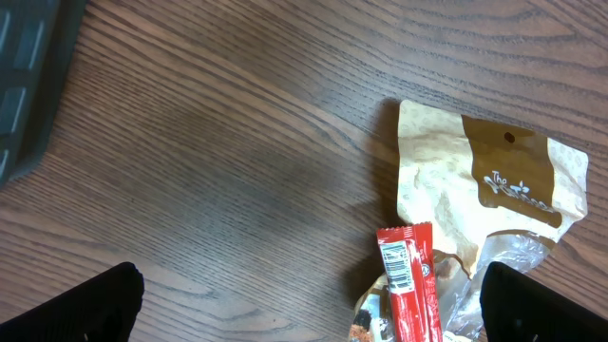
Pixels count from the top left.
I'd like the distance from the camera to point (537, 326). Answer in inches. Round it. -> 3
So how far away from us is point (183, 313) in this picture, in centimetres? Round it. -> 25
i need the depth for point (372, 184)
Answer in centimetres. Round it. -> 23
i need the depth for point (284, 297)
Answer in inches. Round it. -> 10
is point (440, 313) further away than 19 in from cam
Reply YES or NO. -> NO
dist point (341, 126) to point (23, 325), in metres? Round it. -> 0.19
